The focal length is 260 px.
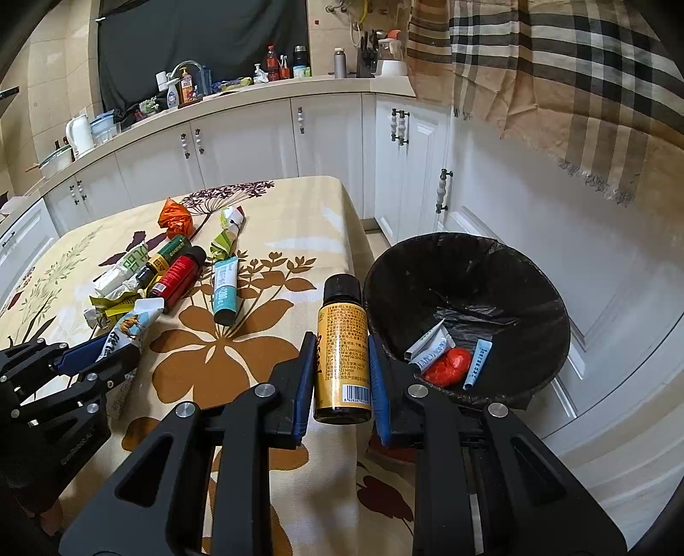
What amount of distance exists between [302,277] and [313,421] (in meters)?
0.114

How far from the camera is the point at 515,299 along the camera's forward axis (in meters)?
0.336

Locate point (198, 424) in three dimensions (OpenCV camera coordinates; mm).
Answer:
(-43, 44, 61)

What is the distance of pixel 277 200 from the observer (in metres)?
0.322

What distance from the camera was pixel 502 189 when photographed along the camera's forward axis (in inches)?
15.60

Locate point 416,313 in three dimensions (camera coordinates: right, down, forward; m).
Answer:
(0.108, 0.056, 0.378)

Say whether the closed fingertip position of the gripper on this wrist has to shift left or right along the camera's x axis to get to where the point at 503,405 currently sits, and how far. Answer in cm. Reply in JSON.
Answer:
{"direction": "right", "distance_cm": 4.9}

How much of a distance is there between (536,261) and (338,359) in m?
0.402

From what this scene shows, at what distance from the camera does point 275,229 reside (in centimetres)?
26.7

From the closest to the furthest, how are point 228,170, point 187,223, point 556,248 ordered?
point 187,223 → point 556,248 → point 228,170

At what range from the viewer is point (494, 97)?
27.1cm

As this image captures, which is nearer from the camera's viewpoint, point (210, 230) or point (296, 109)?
point (210, 230)

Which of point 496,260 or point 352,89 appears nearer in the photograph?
point 496,260

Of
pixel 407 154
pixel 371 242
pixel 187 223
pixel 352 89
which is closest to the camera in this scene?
pixel 187 223

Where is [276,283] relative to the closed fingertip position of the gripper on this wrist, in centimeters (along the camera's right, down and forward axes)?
(-5.4, -3.0, 7.5)

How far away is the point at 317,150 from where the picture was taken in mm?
1035

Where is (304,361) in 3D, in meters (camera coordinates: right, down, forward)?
(-0.015, 0.032, 0.095)

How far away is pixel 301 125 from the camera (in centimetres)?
94.1

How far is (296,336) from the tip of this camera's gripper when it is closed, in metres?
0.048

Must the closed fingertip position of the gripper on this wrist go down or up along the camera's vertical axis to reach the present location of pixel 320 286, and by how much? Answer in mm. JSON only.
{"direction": "up", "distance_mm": 28}

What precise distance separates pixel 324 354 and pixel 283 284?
0.108 m

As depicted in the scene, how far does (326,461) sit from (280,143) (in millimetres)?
1115

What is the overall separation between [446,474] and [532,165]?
0.437 metres

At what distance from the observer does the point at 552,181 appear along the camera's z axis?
0.903ft

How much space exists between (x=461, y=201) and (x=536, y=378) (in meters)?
0.435

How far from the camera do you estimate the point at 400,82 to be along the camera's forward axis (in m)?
0.608

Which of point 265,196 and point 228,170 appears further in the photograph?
point 228,170
